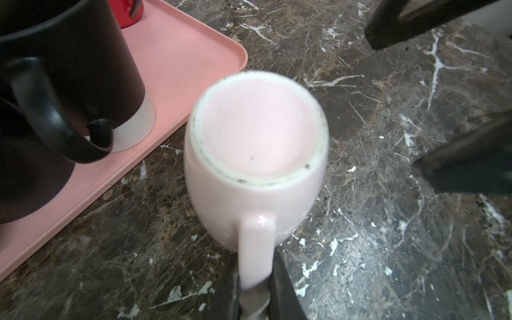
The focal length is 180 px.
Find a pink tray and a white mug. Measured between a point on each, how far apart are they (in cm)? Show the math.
Pink tray: pixel (185, 56), depth ~ 23.4 cm
White mug: pixel (256, 136), depth ~ 6.8 cm
Difference in the image plane ~ 14.9 cm
Depth difference = 23.4 - 6.8 = 16.6 cm
Distance = sqrt(difference in the image plane**2 + depth difference**2) = sqrt(14.9**2 + 16.6**2) = 22.3 cm
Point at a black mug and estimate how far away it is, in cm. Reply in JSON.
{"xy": [70, 75], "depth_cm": 9.9}
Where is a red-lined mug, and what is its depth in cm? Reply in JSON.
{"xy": [123, 14], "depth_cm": 24.0}
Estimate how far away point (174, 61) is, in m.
0.228
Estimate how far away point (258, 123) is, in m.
0.071
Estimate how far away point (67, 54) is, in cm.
9.3
